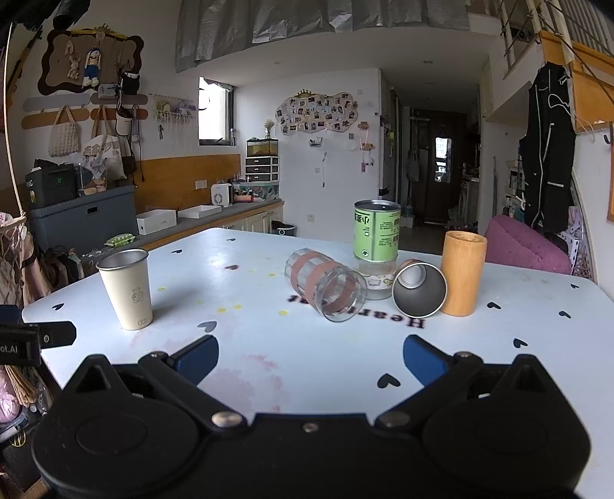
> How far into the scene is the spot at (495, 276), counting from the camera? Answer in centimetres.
The spot at (495, 276) sits about 53.7 centimetres away.
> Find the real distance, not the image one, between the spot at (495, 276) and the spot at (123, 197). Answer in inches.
I'd say 78.2 inches.
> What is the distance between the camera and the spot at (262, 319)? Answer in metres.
Estimated at 0.402 metres.
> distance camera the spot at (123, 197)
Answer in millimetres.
Close to 1544 millimetres.
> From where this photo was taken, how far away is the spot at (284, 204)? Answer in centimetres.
Roughly 311.4 centimetres from the viewpoint.
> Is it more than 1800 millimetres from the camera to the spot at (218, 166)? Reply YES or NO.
YES
